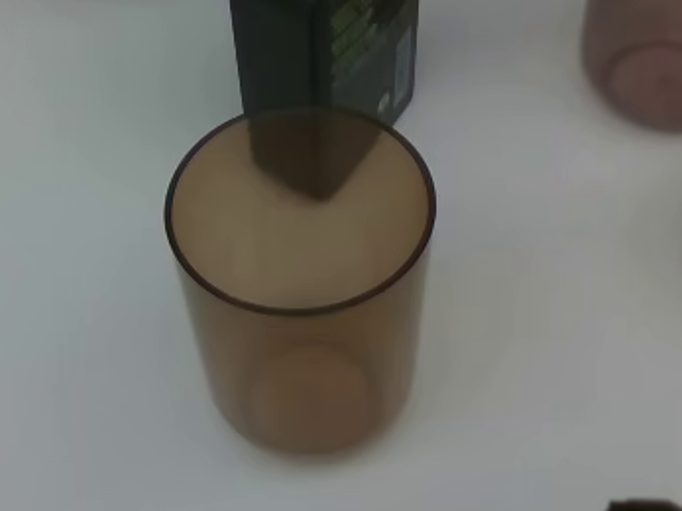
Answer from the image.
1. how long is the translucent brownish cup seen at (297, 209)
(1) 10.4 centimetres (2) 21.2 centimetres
1
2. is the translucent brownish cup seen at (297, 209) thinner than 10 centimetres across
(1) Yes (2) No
1
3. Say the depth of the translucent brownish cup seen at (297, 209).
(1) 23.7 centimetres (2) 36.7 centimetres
2
